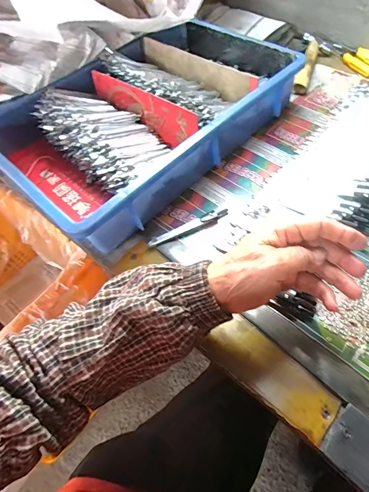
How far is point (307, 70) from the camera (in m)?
0.562
